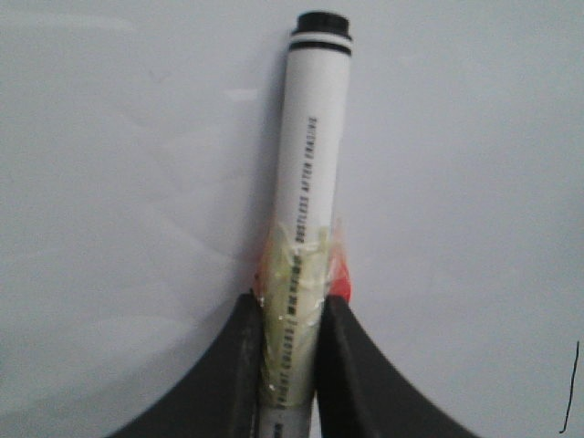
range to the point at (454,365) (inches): 7
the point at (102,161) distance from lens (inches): 4
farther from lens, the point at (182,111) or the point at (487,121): point at (487,121)
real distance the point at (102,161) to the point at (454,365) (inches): 6
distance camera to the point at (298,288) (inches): 4
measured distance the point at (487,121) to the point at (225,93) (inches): 3
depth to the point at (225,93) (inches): 4
